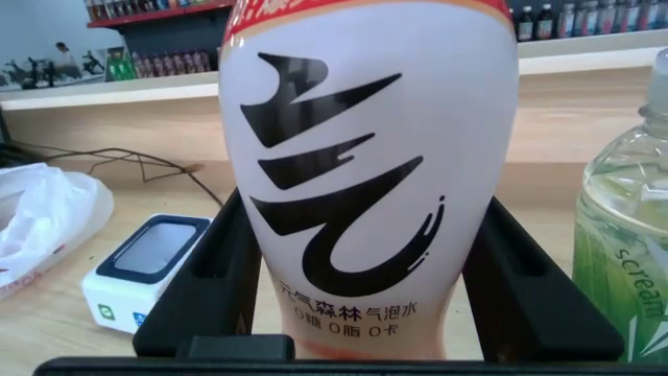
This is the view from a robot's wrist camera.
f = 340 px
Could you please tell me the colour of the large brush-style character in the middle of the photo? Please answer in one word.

Black

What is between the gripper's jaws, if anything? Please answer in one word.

Bottle

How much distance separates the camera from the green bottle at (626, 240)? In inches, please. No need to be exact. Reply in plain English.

Looks like 6 inches.

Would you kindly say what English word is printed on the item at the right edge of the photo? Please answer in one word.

Scream

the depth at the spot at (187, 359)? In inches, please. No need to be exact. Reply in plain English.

2 inches from the camera.

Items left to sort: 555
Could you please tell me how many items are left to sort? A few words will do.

555 items

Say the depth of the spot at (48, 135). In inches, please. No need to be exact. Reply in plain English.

The depth is 33 inches.

